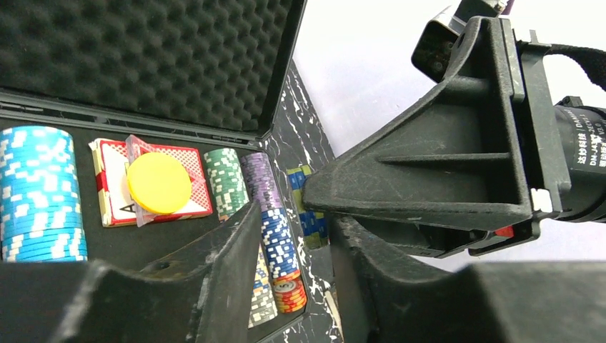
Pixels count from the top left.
Prompt: The yellow disc width, in inches?
Response: 1.9 inches

